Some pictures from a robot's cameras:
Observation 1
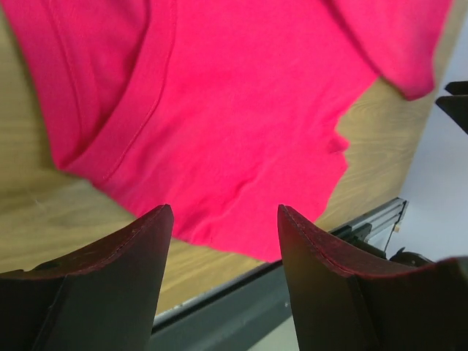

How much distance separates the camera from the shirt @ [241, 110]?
22.4 cm, roughly.
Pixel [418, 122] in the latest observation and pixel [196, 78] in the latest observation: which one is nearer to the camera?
Pixel [196, 78] in the latest observation, by the look of it.
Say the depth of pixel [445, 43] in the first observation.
54.2 cm.
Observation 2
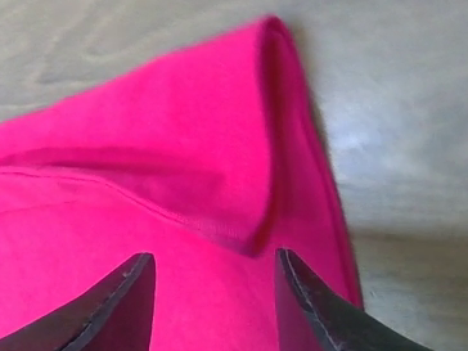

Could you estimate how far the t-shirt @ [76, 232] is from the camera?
The depth is 24.2 cm.
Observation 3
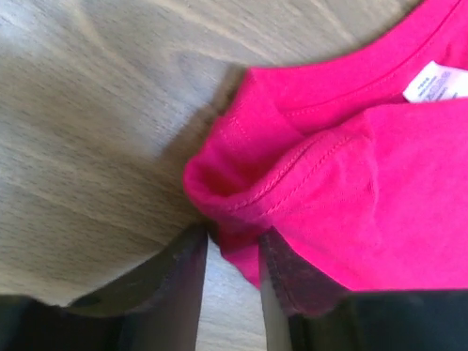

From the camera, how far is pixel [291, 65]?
Depth: 14.9 cm.
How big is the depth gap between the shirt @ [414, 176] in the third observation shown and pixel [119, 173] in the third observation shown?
It's 5.2 cm deeper.
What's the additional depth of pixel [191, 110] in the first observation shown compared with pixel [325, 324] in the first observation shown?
The gap is 12.1 cm.
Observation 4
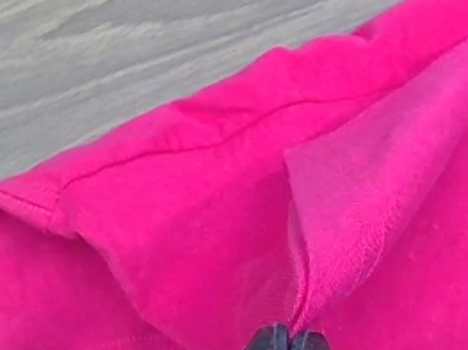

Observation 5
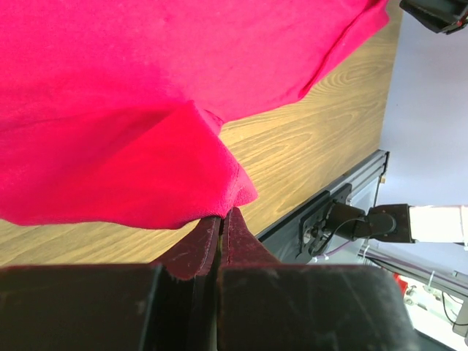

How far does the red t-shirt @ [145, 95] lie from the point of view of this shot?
About 21.8 cm from the camera.
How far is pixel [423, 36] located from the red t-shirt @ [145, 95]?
Just about 63.6 cm.
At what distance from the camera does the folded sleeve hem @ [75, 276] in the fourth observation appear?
I'd say 27.8 cm.
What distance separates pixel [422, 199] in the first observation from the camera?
Estimated at 71.9 cm.
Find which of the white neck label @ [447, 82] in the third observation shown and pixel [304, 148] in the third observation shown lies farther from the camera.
The white neck label @ [447, 82] in the third observation shown is further away.
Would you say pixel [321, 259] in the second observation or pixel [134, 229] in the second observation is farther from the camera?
Pixel [134, 229] in the second observation lies farther out.
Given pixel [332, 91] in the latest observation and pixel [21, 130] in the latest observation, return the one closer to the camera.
The nearer one is pixel [21, 130] in the latest observation.
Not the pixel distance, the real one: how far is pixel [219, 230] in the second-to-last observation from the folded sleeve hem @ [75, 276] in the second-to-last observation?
I'd say 5.9 cm.
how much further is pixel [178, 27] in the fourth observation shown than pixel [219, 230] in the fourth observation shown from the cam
It's 5.1 cm deeper.
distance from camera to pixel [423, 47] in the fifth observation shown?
Somewhere near 59.7 cm.
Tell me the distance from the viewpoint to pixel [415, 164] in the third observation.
Around 18.3 cm.
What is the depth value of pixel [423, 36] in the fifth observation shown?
It's roughly 58.9 cm from the lens.
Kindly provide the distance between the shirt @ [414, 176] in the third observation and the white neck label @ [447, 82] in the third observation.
About 4.7 cm, straight-line.
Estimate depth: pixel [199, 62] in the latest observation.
Approximately 24.8 cm.
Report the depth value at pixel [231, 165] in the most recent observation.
Roughly 15.5 cm.
